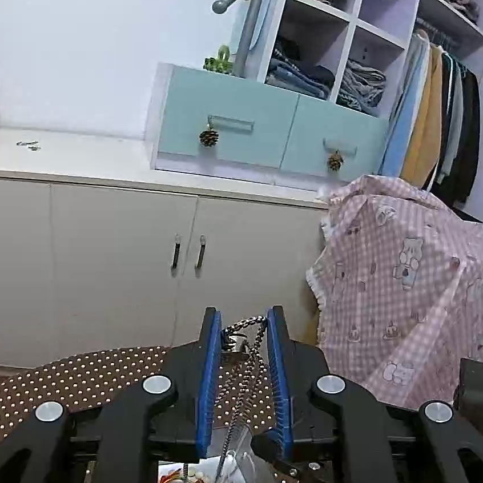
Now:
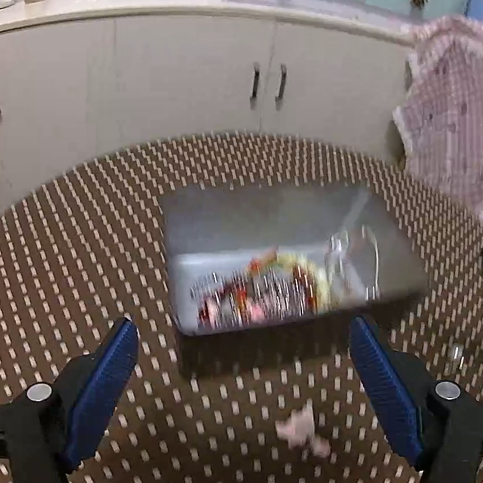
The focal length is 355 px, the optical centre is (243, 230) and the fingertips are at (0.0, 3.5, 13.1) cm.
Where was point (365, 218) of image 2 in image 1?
[246, 448]
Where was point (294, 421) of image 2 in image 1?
out of view
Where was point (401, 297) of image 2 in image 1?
out of view
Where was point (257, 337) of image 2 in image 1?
out of view
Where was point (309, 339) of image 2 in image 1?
out of view
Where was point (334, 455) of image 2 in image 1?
out of view
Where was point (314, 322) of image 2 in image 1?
out of view
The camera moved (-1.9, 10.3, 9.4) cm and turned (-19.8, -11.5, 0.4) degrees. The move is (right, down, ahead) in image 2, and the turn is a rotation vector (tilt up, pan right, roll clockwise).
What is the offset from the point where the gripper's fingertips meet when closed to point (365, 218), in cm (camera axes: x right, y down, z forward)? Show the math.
Match in image 1: (246, 448)
Lens distortion: too large to triangulate
Depth ≈ 24.4 cm
Right of the camera ≈ 8.7 cm
Down from the camera ≈ -0.9 cm
Offset = (right, down, depth) - fingertips = (8.7, -0.9, 24.4) - (0.0, 3.5, 13.1) = (8.7, -4.4, 11.3) cm
Between the fingers? no
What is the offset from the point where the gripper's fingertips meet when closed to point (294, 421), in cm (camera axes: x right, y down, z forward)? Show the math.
Match in image 1: out of view, so can't triangulate
Depth ≈ 17.8 cm
Right of the camera ≈ 2.9 cm
Down from the camera ≈ 10.8 cm
Offset = (right, down, depth) - fingertips = (2.9, 10.8, 17.8) - (0.0, 3.5, 13.1) = (2.9, 7.3, 4.7) cm
Between the fingers? no
